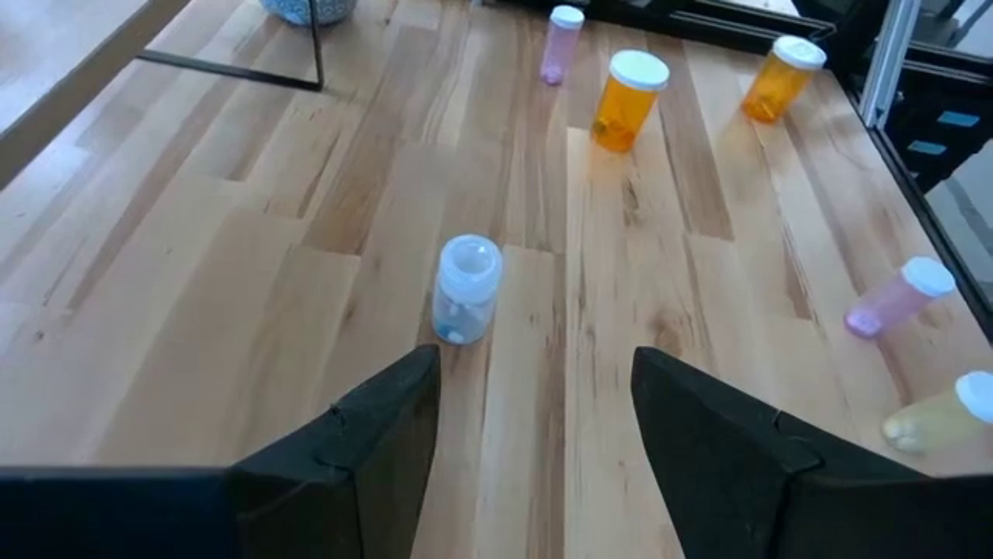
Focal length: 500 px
Sideways and up-down adjustment to point the claw at the pink bottle @ (559, 44)?
a. left 0.041 metres, down 0.104 metres
b. left 0.041 metres, up 0.104 metres
c. right 0.041 metres, up 0.104 metres
d. right 0.041 metres, down 0.104 metres
Answer:
c
tcp to the pink bottle @ (559, 44) along the approach axis, how far
a. 0.394 metres
b. 0.700 metres
Answer:
a
